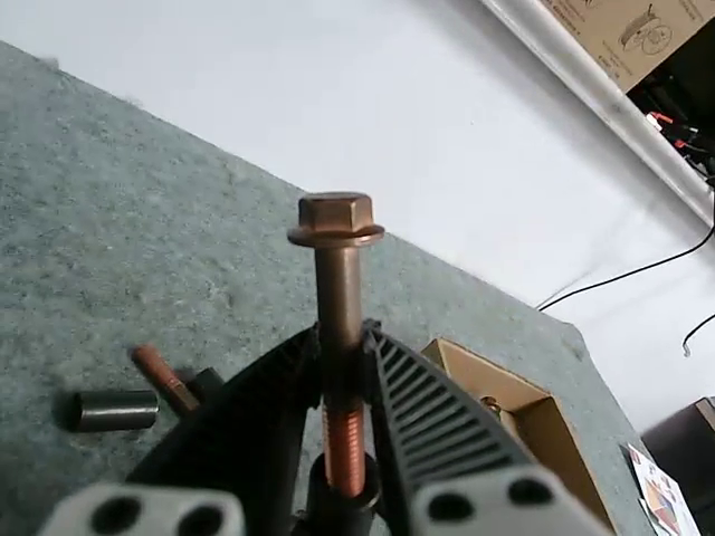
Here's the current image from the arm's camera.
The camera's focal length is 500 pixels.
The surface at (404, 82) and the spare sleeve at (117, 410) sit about 38 centimetres from each other.
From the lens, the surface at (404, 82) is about 47 centimetres away.
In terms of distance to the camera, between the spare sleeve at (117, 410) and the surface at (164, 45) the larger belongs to the surface at (164, 45).
